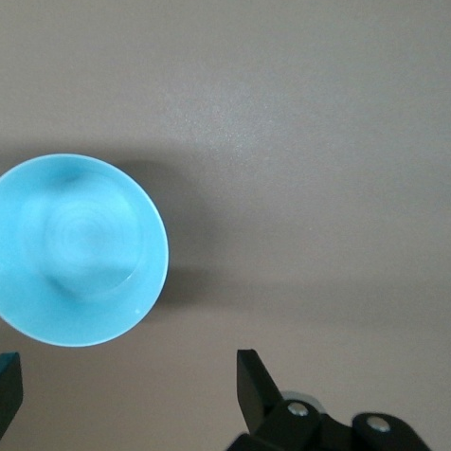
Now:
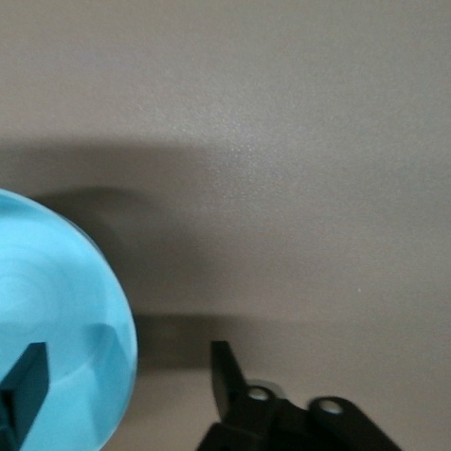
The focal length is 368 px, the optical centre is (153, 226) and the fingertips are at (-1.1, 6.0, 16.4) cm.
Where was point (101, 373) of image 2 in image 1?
[140, 281]
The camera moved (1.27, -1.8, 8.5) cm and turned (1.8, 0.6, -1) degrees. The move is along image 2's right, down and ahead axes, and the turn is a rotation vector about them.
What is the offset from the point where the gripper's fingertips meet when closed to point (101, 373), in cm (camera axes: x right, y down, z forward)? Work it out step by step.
In image 1: (140, 281)
Lens distortion: small
Without the rotation = (140, 281) rotated by (-1.8, -0.6, 1) degrees = (135, 293)
Parallax in y = 293 - 373 = -80 px
Pixels from centre = 293 - 226 = 67 px
Depth = (focal length × move down - pixels from centre × move ahead) / parallax = (368 × (-1.8) - 67 × 8.5) / (-80) = (-662.4 - 569.5) / (-80) = -1231.9 / (-80) = 15.4 cm
Right of the camera = (x - centre x) × depth / focal length = (101 - 153) × 15.4 / 368 = -2.2 cm
Down from the camera = (y - centre y) × depth / focal length = (373 - 226) × 15.4 / 368 = 6.2 cm
Offset = (right, down, depth) - fingertips = (-2.2, 6.2, 15.4) - (-1.1, 6.0, 16.4) = (-1.1, 0.2, -1.0) cm
Would closing now pinch that exact spot? yes
